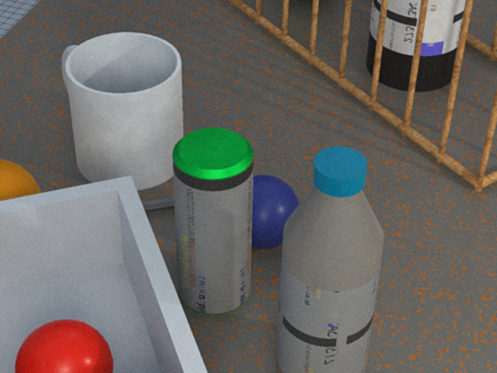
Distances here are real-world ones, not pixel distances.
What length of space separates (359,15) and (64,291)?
479 millimetres

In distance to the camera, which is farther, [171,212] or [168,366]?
[171,212]

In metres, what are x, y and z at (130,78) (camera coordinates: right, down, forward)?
(-0.101, -0.093, 0.849)

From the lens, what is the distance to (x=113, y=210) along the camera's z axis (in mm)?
710

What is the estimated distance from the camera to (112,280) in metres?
0.731

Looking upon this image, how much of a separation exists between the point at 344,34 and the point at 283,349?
1.183 ft

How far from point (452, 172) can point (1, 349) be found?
0.399 metres

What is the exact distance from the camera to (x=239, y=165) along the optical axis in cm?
63.0

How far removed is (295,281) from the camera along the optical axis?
591 millimetres

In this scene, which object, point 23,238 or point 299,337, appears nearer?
point 299,337

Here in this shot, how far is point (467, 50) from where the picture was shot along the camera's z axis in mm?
989

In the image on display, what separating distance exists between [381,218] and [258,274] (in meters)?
0.119

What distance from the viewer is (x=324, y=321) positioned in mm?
598

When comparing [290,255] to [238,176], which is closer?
[290,255]

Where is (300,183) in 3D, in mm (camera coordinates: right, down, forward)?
(44, -2, 825)

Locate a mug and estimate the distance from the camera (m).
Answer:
(125, 119), 0.767 m

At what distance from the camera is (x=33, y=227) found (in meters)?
0.695

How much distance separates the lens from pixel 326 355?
0.618 meters
